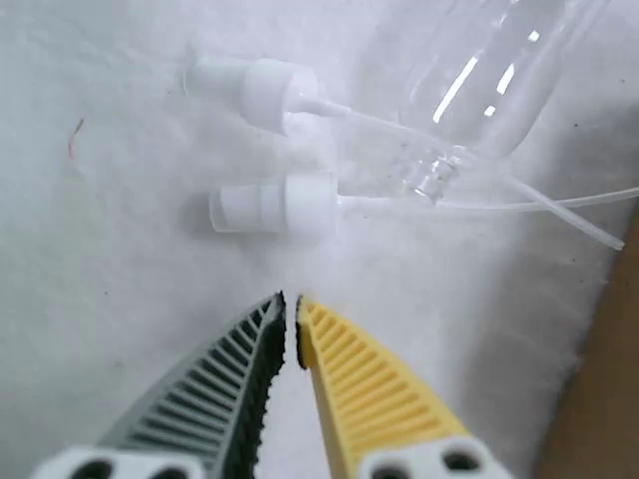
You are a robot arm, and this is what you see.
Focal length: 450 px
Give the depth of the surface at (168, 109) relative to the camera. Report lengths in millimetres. 158 mm.
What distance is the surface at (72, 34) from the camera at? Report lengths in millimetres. I'd say 158 mm.
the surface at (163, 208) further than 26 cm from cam Nope
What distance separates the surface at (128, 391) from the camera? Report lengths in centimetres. About 15.6 cm.
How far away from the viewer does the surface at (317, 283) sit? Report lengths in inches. That's 6.2 in.
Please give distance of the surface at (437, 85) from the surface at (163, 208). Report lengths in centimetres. The distance is about 10.5 cm.
